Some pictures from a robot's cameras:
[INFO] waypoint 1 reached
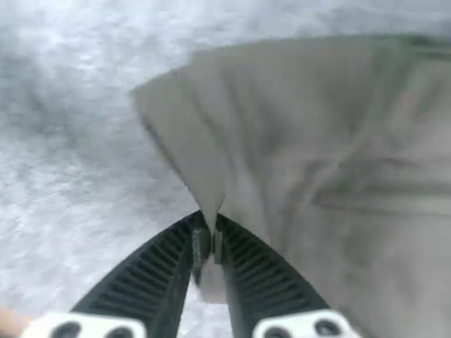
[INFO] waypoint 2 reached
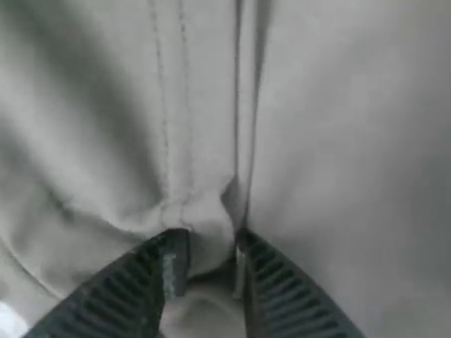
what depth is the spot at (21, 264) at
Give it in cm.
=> It's about 12.7 centimeters away.
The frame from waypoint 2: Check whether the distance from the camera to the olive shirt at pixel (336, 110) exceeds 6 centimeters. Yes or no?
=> yes
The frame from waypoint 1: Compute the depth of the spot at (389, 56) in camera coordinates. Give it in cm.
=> It's 12.4 centimeters away.
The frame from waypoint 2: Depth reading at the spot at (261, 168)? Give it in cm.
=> Maybe 12.4 centimeters.
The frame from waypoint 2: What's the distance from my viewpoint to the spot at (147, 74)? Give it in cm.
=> Its depth is about 11.8 centimeters.
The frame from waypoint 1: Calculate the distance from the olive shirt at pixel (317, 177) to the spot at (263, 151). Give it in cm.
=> Close to 2.9 centimeters.
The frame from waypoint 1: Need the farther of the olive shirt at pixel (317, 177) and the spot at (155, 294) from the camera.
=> That would be the olive shirt at pixel (317, 177).
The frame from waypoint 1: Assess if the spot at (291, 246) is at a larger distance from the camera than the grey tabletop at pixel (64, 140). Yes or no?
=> yes
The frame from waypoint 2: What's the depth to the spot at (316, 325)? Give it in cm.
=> Somewhere near 9.3 centimeters.
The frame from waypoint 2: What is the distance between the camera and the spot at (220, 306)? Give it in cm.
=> Approximately 13.7 centimeters.
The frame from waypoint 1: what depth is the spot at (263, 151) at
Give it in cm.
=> It's roughly 14.4 centimeters from the lens.
